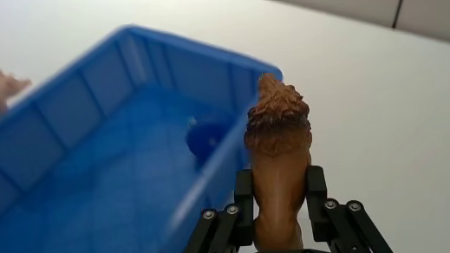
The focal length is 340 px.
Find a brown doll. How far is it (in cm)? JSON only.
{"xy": [277, 139], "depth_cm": 15.6}
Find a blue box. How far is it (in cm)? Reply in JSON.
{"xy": [101, 189], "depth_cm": 28.9}
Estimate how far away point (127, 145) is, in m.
0.322
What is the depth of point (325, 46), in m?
0.438
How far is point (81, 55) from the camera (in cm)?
43.5
